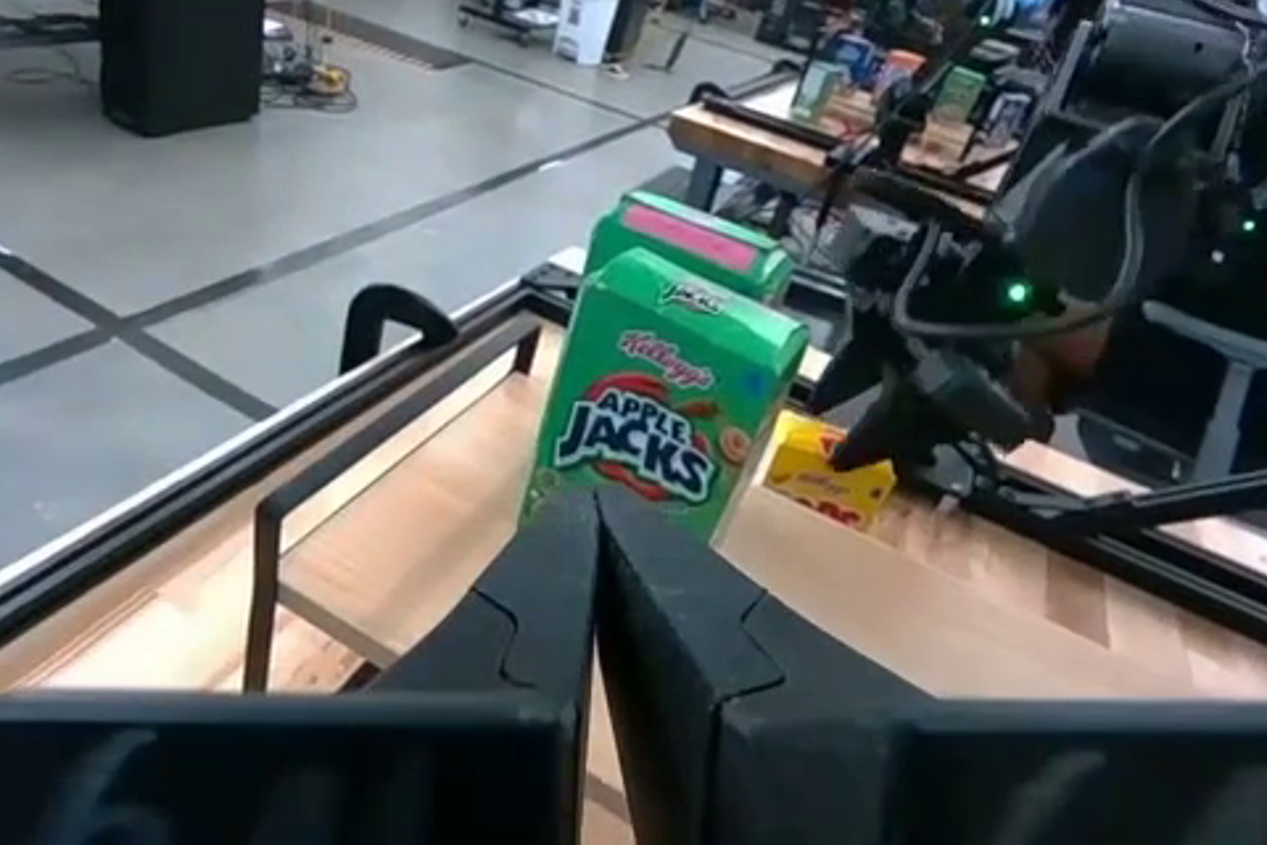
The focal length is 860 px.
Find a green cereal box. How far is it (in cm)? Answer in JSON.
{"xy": [679, 365], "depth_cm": 28.7}
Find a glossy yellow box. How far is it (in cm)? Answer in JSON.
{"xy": [838, 492], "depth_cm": 51.5}
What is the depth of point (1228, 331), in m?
1.574
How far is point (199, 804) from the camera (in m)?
0.036
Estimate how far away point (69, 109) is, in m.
3.590
